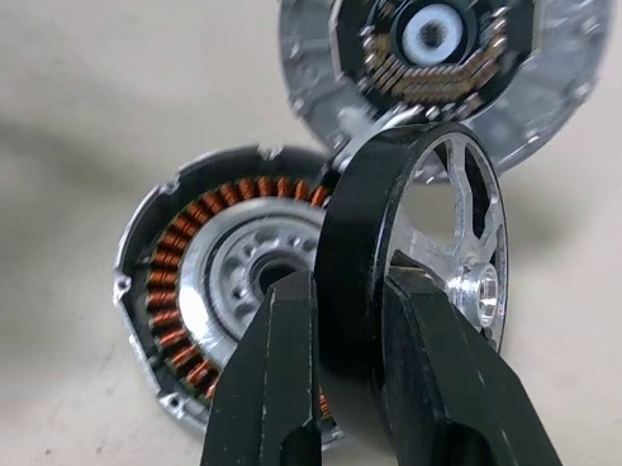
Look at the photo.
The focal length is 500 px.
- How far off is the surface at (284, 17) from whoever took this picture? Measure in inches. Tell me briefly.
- From the viewpoint of this photo, the surface at (284, 17) is 5.4 inches away.
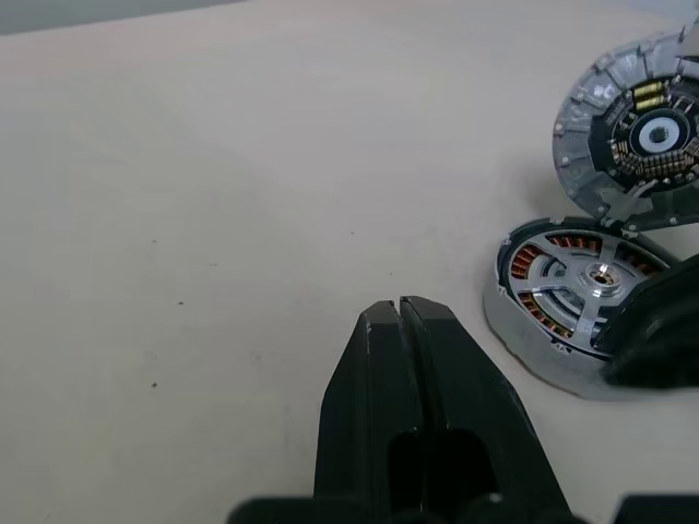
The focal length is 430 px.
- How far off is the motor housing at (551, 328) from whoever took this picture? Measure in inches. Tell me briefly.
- From the viewpoint of this photo, the motor housing at (551, 328) is 6.4 inches away.
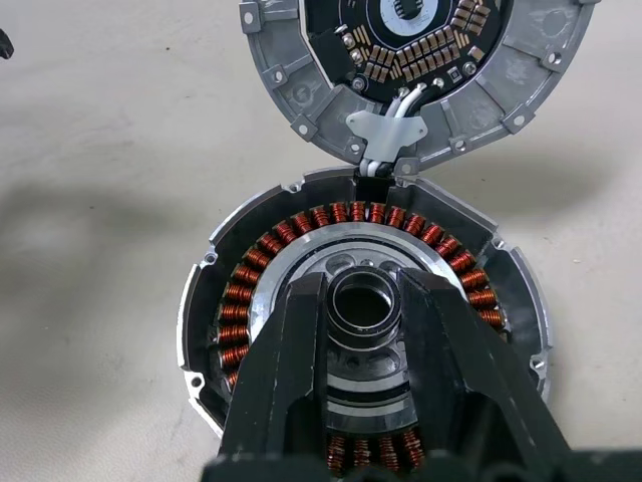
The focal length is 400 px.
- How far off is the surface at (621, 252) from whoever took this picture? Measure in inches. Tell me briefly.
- From the viewpoint of this photo, the surface at (621, 252) is 5.3 inches away.
